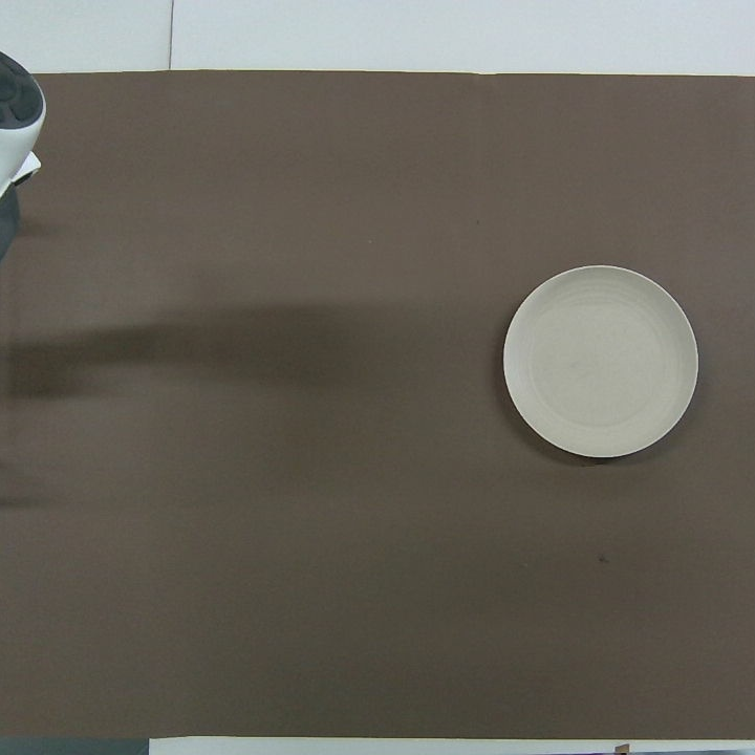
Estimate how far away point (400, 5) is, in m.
0.916
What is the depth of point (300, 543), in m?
0.838
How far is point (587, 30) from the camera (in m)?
0.911
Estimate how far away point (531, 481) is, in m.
0.847
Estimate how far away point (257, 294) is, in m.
0.875
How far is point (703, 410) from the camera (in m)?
0.851
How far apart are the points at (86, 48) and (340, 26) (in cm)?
32.4
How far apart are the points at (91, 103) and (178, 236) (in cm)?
20.2
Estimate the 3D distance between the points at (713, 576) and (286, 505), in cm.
50.6
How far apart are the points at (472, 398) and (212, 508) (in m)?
0.331
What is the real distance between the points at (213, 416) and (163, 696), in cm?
31.9
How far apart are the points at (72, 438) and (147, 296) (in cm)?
18.9
